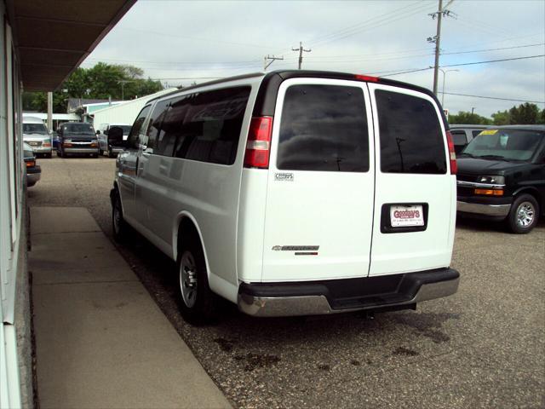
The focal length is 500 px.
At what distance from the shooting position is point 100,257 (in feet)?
21.0

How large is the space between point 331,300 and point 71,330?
7.17ft

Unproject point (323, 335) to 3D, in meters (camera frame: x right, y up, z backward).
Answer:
(0.44, -1.13, -4.34)

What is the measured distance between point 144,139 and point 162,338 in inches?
105

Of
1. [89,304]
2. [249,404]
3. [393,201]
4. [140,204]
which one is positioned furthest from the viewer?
[140,204]

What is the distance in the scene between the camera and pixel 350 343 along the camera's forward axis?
4195 mm

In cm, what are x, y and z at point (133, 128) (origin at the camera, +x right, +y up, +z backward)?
(-184, 101, -660)

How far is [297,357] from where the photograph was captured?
12.8 ft

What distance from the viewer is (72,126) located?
1043 inches

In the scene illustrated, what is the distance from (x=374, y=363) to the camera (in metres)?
3.85

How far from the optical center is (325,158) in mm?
3539

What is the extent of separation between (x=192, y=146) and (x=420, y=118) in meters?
1.94

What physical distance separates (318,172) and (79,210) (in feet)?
25.4

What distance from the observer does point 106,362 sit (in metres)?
3.61

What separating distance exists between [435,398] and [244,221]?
175cm

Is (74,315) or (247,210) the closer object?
(247,210)

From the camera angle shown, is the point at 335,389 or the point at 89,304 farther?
the point at 89,304

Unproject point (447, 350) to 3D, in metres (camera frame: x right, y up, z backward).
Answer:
(1.45, -1.21, -4.14)

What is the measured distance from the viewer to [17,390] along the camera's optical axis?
7.51ft

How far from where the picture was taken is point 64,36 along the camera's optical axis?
18.8 ft

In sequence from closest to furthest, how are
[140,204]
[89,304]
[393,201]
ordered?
[393,201], [89,304], [140,204]

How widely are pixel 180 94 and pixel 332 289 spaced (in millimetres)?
2727

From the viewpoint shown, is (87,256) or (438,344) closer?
(438,344)
